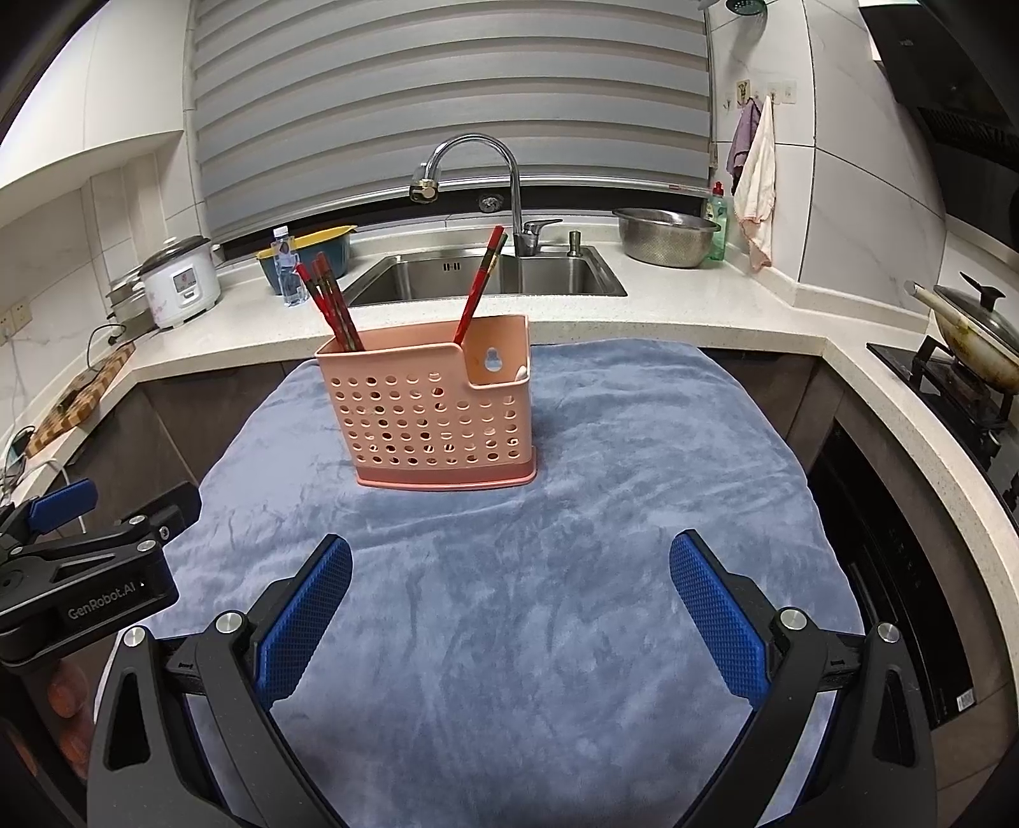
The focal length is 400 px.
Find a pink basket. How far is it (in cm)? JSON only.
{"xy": [430, 412], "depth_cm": 32.6}
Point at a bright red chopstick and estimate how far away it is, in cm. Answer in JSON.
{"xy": [479, 283], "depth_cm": 30.8}
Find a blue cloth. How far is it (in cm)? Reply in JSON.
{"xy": [511, 662], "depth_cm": 23.5}
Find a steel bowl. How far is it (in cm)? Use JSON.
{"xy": [656, 237], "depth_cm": 77.7}
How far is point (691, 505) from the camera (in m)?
0.327
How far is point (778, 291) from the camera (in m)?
0.677
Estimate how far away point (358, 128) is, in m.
0.829
